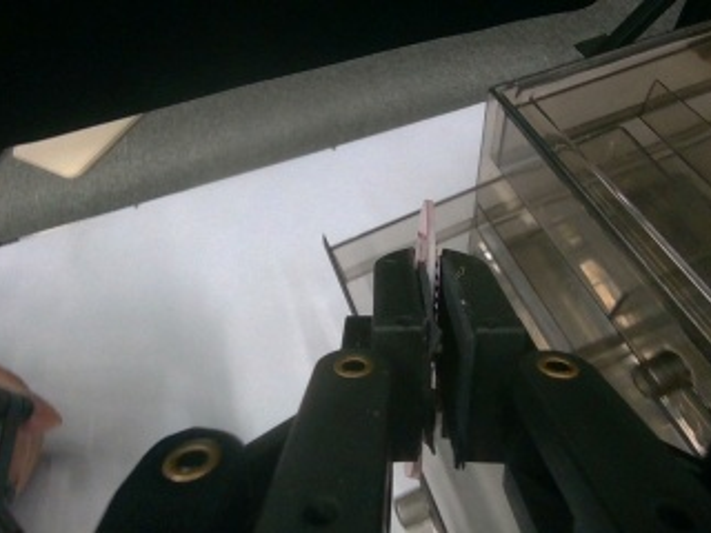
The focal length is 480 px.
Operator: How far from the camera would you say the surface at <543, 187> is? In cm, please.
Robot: 15.7 cm
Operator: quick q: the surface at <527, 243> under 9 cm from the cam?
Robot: nope
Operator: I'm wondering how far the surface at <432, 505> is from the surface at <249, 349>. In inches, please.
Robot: 4.9 in
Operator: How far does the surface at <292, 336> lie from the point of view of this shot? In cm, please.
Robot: 23.9 cm
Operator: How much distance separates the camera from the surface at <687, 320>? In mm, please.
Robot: 116 mm
